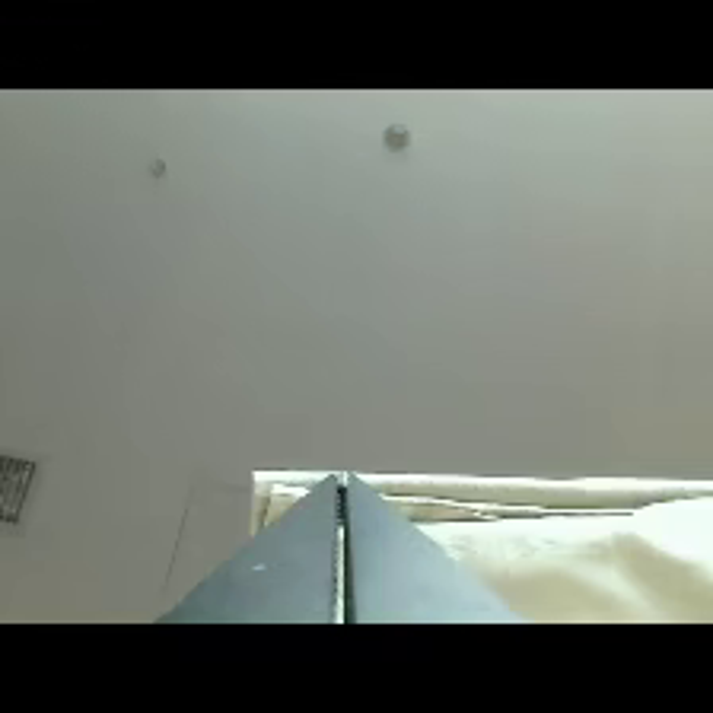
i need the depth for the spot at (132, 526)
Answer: 43.3 cm
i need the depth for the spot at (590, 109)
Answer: 50.3 cm
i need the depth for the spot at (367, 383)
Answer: 45.7 cm
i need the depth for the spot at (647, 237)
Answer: 48.7 cm
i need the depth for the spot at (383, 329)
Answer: 46.6 cm
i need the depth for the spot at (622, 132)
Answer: 50.1 cm
